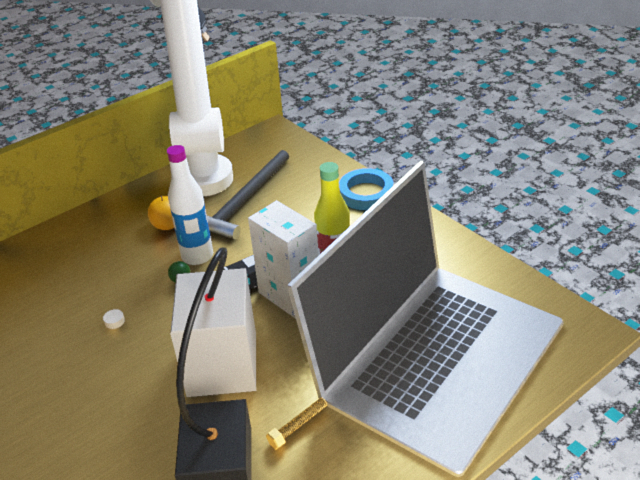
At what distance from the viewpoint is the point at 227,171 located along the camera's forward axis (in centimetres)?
160.5

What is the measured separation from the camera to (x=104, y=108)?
1.550m

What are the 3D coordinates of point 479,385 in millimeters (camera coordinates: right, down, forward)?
(238, 217, 1169)

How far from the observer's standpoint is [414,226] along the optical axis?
1276 millimetres

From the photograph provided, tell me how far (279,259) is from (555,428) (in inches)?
43.73

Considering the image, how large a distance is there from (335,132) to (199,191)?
186.8 cm

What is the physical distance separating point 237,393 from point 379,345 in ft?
0.770

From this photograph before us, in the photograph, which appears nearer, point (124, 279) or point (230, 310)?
point (230, 310)

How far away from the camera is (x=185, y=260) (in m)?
1.438

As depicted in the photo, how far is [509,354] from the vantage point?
1213 millimetres

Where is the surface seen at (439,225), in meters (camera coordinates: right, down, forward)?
(0.226, -0.027, 1.485)

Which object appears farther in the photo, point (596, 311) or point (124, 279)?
point (124, 279)

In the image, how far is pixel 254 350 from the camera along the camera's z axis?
1.232 metres

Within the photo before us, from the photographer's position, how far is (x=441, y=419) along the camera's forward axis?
3.693 feet

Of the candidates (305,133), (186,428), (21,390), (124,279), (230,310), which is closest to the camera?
(186,428)

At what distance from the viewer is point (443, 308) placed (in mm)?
1296

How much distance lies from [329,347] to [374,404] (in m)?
0.107

